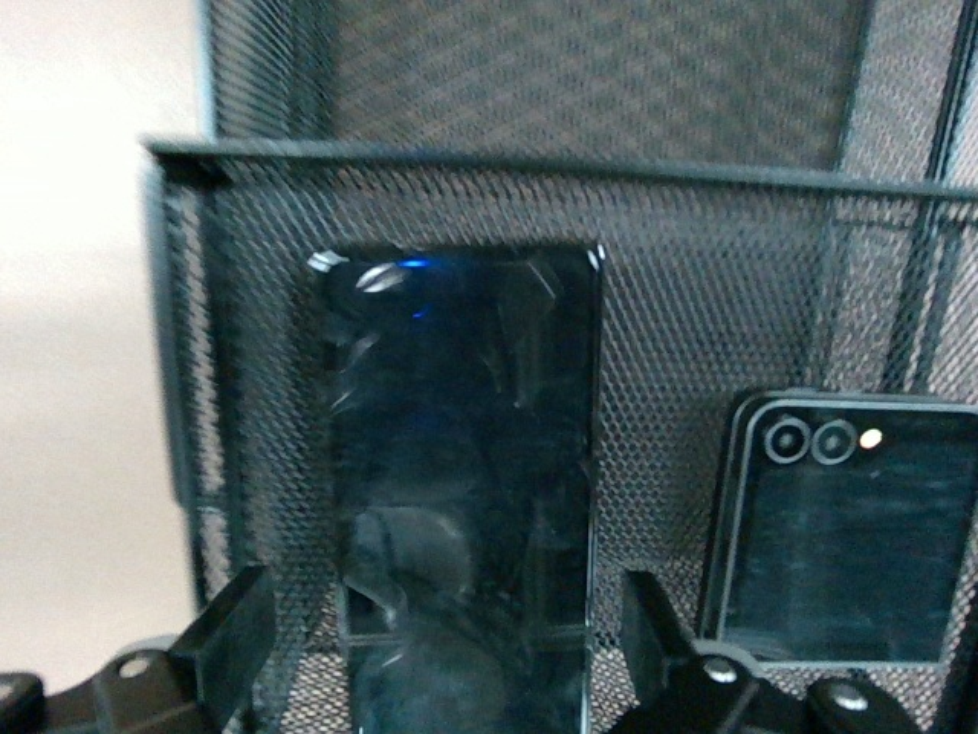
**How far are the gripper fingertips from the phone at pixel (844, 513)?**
11.1cm

